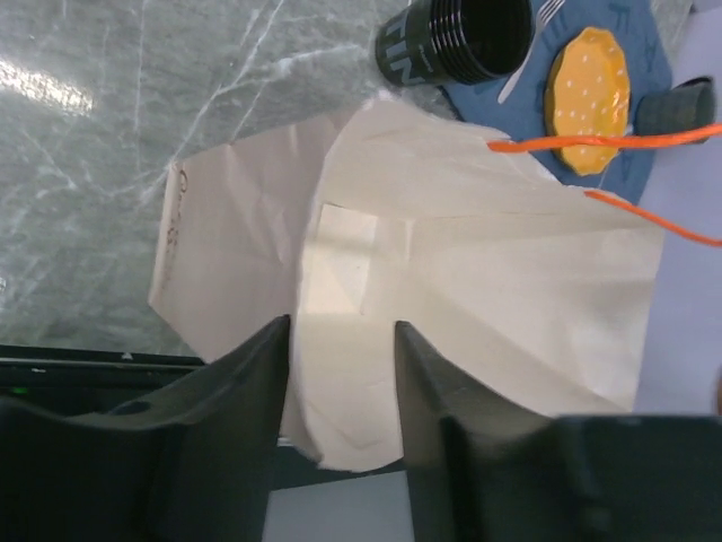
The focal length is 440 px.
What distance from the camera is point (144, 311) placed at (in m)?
0.350

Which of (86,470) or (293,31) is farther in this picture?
(293,31)

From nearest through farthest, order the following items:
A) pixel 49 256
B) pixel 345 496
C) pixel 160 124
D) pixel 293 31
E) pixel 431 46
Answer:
pixel 49 256, pixel 160 124, pixel 431 46, pixel 293 31, pixel 345 496

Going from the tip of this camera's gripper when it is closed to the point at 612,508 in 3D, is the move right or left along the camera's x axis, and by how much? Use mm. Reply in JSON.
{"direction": "right", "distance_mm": 23}

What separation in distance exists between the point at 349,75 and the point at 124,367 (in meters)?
0.325

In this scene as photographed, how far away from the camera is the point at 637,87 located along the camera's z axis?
2.354 feet

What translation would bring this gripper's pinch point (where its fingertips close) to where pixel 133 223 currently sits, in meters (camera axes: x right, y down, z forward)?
(-0.167, -0.056, 0.186)

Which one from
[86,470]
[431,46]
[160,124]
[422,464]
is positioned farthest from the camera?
[431,46]

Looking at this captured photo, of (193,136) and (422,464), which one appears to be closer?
(422,464)

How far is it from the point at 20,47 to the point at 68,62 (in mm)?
25

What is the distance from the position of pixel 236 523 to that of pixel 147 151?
0.311 metres

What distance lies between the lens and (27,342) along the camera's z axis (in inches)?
12.21

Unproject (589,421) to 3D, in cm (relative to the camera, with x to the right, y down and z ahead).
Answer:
(1.7, 1.1, 3.3)

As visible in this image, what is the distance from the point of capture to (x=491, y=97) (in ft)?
1.724

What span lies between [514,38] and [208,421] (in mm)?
410

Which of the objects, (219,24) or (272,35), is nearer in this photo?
(219,24)

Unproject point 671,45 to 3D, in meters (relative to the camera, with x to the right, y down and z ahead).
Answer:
(0.553, -0.404, 0.774)

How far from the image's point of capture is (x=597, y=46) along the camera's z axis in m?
0.615

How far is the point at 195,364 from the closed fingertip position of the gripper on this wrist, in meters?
0.278

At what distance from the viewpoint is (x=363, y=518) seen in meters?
0.524

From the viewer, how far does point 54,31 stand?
28.9 cm

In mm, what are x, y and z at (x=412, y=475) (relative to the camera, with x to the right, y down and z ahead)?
(13, 50, 109)

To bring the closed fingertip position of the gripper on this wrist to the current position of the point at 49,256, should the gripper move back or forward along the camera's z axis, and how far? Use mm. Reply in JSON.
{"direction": "forward", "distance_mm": 159}

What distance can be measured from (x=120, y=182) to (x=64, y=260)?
0.068m

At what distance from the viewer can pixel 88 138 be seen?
1.015 feet

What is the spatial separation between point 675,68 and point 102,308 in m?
0.988

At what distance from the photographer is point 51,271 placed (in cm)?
31.1
